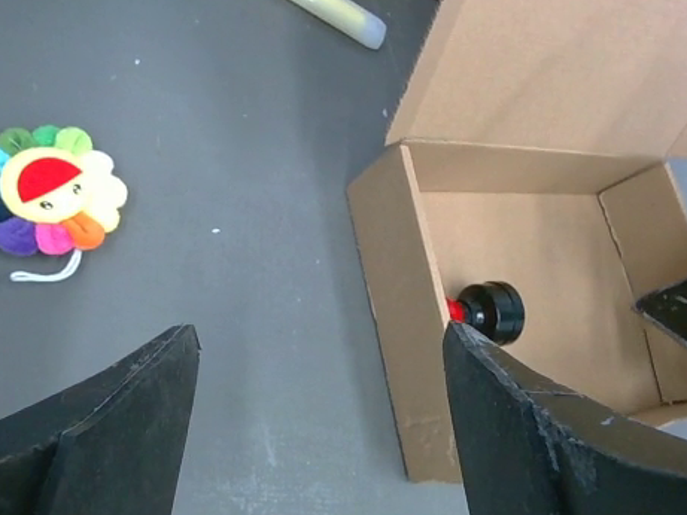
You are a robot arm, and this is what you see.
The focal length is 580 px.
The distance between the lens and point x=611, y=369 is 44 centimetres.
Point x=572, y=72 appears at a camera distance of 35 centimetres.
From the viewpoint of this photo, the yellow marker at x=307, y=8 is 40 centimetres away.
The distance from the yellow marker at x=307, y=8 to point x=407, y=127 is 14 centimetres.
